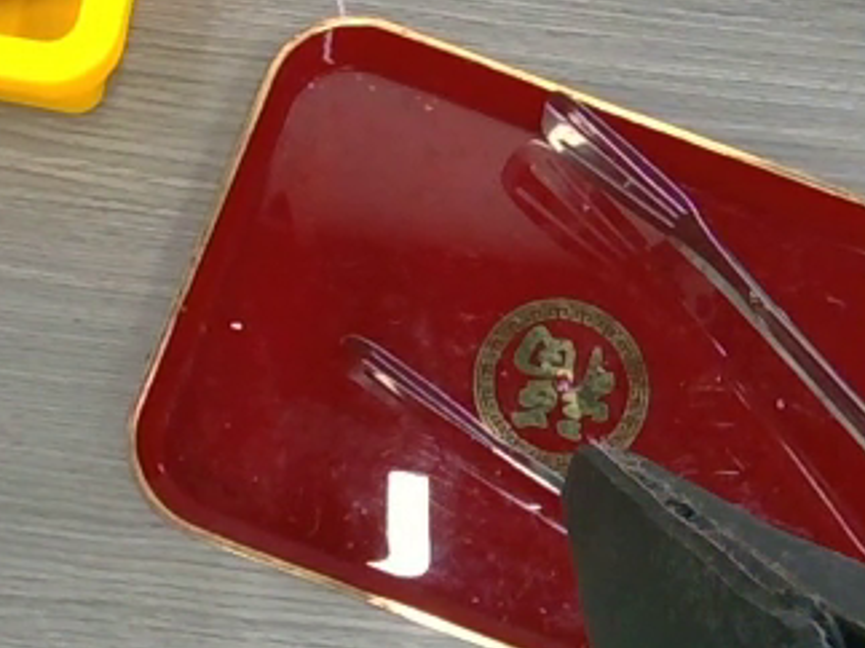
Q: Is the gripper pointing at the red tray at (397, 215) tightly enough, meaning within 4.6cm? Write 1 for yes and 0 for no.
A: 0
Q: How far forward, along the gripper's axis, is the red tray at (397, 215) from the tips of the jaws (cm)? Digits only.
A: 16.4
